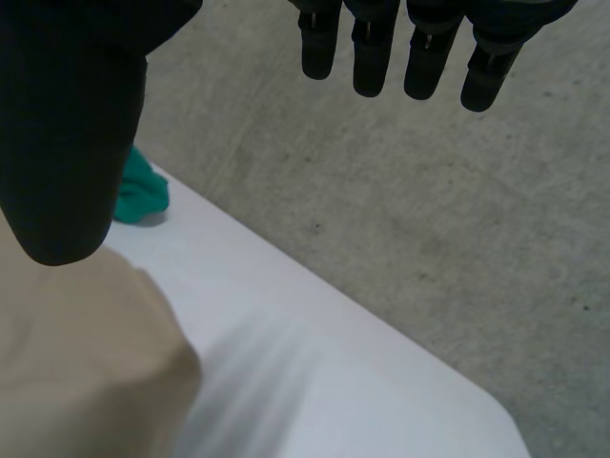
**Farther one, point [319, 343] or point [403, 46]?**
point [403, 46]

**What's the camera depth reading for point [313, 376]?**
40.0 cm

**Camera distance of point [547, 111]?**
56.7 cm

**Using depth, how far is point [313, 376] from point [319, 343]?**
7.3 cm

